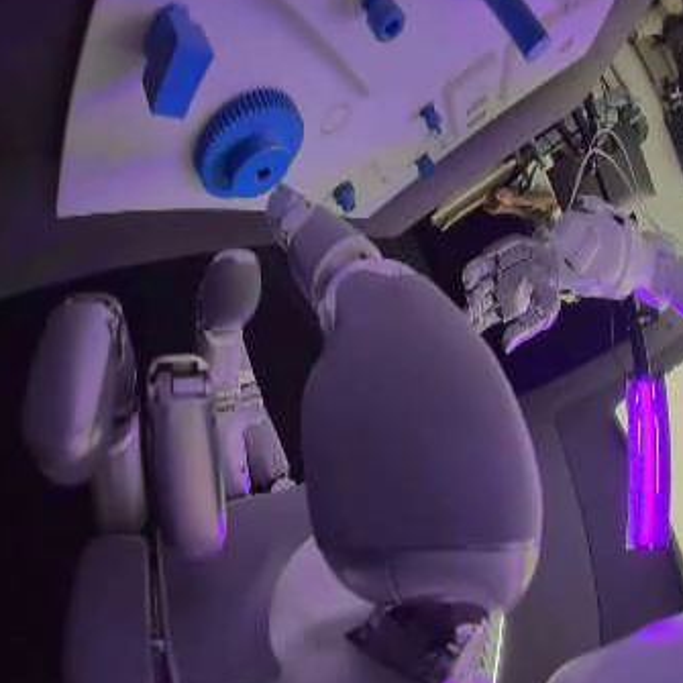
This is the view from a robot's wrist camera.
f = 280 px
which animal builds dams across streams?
Beavers build dams from branches and mud.
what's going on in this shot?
A robot hand is reaching close to a pale board with blue parts on it, with a second robot hand off to the side under purple light.
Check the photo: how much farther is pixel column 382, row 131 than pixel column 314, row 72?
92mm
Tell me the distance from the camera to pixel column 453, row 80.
179mm
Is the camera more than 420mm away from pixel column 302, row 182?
no
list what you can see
robot hands, blue gear, other blue parts, pale board, cables, glowing purple light
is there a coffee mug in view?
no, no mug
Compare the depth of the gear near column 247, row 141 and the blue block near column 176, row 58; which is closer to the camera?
the blue block
